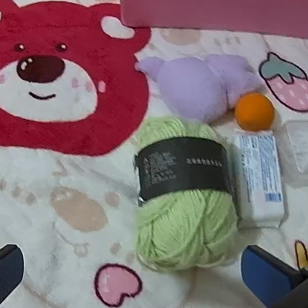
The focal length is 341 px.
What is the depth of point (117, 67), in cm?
35.8
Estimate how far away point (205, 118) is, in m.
0.32
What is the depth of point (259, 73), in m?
0.36
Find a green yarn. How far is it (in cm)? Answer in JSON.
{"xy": [185, 198], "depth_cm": 22.9}
